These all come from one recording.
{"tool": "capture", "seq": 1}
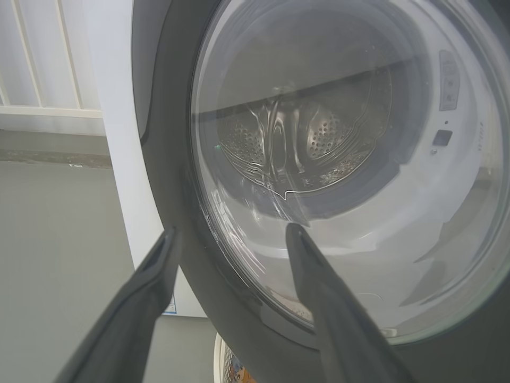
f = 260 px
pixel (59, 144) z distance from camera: 116.0 centimetres
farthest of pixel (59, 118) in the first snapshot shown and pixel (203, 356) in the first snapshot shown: pixel (59, 118) in the first snapshot shown
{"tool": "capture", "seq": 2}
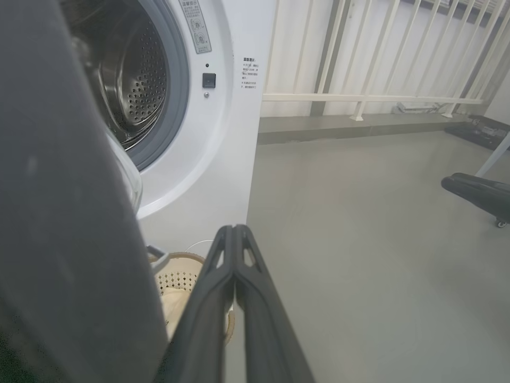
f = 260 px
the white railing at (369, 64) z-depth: 138.1 centimetres
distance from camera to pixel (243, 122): 45.9 centimetres
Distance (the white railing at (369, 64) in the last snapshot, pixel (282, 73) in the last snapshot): 45.9 centimetres
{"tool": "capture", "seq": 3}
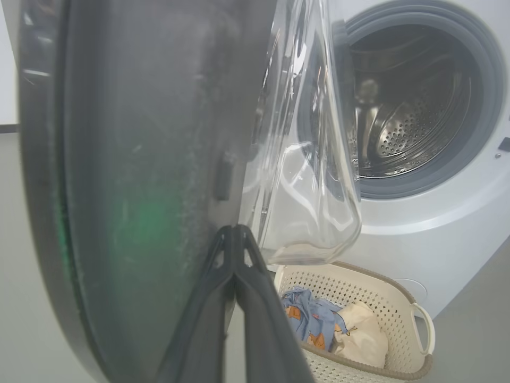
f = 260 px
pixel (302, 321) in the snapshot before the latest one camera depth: 58.7 centimetres
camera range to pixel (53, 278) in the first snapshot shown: 62.4 centimetres
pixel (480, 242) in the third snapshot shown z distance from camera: 51.5 centimetres
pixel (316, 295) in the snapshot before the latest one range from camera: 64.6 centimetres
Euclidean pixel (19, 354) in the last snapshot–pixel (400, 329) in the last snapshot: 72.4 centimetres
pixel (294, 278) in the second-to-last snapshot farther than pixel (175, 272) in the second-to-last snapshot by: 14.4 centimetres
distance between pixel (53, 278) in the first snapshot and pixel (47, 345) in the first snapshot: 18.2 centimetres
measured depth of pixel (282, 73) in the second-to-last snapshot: 135.4 centimetres
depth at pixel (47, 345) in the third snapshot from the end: 49.4 centimetres
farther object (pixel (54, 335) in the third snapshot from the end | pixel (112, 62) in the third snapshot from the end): pixel (54, 335) in the third snapshot from the end
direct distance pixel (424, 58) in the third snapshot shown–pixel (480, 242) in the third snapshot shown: 36.3 centimetres
